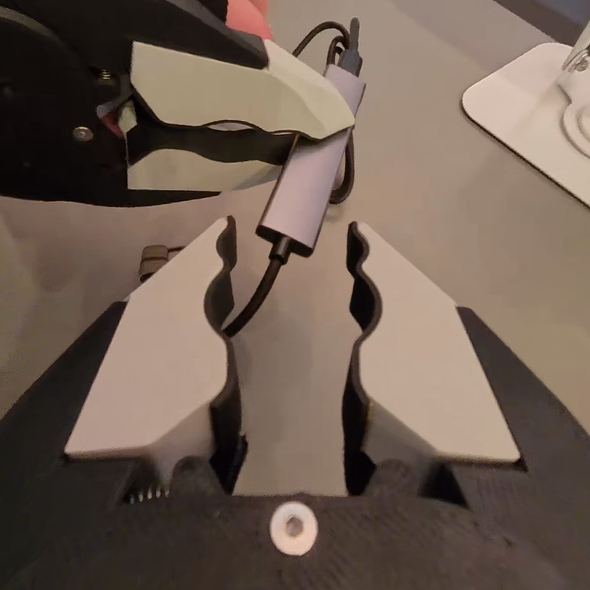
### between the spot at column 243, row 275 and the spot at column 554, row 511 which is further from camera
The spot at column 243, row 275

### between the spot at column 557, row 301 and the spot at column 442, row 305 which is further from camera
The spot at column 557, row 301

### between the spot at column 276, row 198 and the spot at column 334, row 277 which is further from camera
The spot at column 334, row 277

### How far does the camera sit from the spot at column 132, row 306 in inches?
3.6 inches

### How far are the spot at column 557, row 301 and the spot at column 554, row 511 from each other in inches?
10.0 inches

